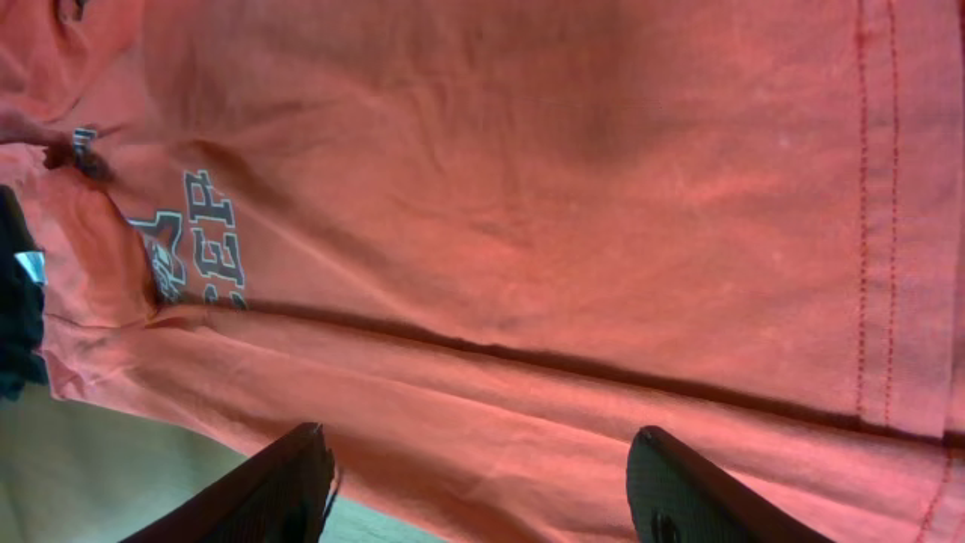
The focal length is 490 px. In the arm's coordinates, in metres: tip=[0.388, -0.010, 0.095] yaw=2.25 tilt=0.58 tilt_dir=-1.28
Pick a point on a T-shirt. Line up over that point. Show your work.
T-shirt: pixel (487, 231)
Spot straight below the gripper: (623, 312)
Offset right in the picture ≈ -0.058 m
Offset up in the picture ≈ 0.026 m
Picture right, in the arm's axes = (cos(yaw), sin(yaw)) = (cos(2.25), sin(2.25)) = (-0.628, 0.778)
Picture up, in the arm's axes = (-sin(yaw), cos(yaw)) = (-0.778, -0.628)
Move = offset right × picture right + offset up × picture up = -0.058 × (-0.628, 0.778) + 0.026 × (-0.778, -0.628) = (0.016, -0.061) m
Goal = tip + move = (0.388, -0.010) + (0.016, -0.061) = (0.404, -0.071) m
Distance to move = √(0.016² + (-0.061)²) = 0.063 m
Lined up before moving (within 0.02 m)? 0.063 ≥ 0.02, so no
